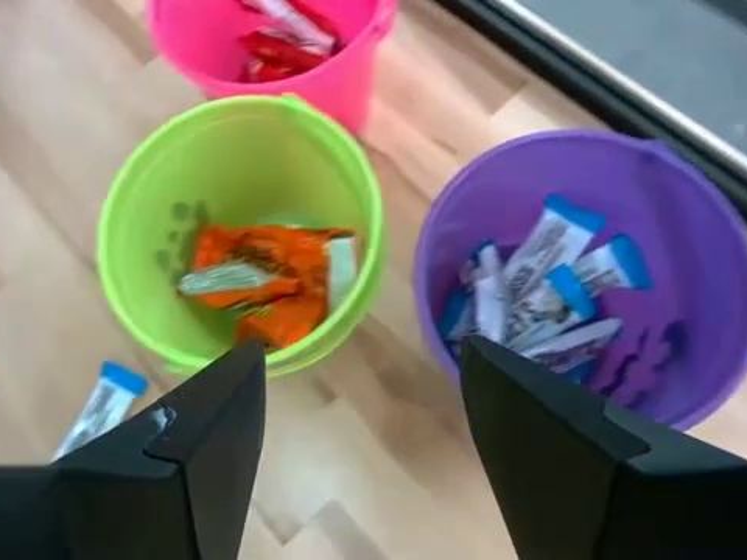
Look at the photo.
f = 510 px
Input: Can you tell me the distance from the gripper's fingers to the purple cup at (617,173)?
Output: About 21.1 cm.
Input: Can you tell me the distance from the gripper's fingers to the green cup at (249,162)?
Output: About 23.4 cm.
